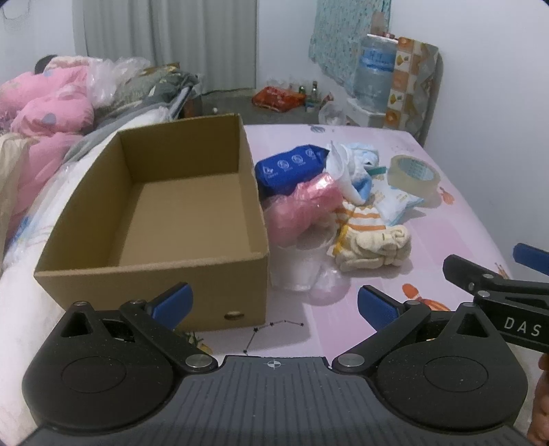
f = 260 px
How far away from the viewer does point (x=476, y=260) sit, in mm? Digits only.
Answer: 314
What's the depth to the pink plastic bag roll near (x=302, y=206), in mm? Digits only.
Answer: 299
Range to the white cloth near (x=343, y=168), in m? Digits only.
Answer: 0.33
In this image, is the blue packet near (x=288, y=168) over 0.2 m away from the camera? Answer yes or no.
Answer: Yes.
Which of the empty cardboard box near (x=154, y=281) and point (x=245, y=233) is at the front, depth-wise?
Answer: empty cardboard box near (x=154, y=281)
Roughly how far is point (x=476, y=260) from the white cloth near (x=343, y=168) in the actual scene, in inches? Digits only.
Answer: 10
